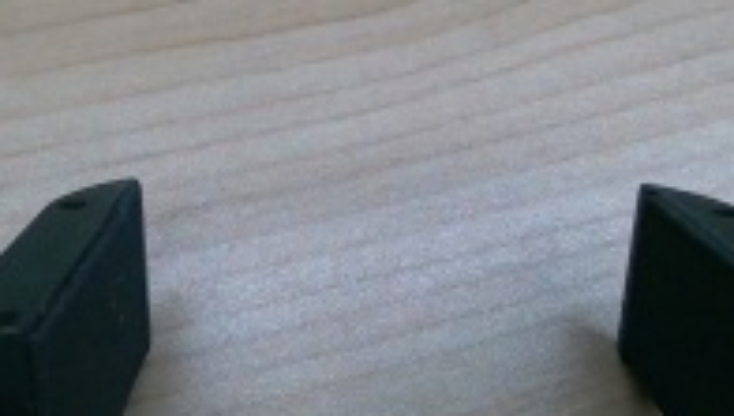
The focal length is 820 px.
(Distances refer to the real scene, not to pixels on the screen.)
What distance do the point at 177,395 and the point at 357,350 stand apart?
2.5 cm

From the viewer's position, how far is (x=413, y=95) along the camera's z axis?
132mm

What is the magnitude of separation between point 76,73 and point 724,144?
10.5cm

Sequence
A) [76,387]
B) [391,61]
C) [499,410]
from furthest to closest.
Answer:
[391,61]
[499,410]
[76,387]

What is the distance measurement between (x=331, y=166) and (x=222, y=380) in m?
0.037

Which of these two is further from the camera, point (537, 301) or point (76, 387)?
point (537, 301)

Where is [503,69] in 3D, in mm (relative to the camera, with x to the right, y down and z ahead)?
(22, -23, 136)

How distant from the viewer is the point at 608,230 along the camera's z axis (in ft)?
0.405

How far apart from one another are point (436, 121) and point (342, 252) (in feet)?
0.090

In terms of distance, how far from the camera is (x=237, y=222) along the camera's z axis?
0.392ft

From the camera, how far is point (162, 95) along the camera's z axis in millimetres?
129

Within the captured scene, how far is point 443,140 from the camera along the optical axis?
129 millimetres

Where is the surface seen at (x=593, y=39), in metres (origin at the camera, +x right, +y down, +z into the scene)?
(0.038, -0.029, 0.140)

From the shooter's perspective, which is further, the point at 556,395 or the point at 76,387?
the point at 556,395

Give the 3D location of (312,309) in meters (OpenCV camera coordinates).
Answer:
(-0.008, 0.014, 0.114)

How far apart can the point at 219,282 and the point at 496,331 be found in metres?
0.039

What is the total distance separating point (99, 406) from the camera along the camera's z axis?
76mm

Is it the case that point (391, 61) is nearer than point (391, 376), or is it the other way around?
point (391, 376)

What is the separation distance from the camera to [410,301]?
0.116m

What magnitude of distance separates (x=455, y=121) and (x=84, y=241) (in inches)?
2.75

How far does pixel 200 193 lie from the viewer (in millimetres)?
121

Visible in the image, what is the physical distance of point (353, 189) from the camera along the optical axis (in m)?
0.124

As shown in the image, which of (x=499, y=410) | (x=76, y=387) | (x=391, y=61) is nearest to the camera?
(x=76, y=387)
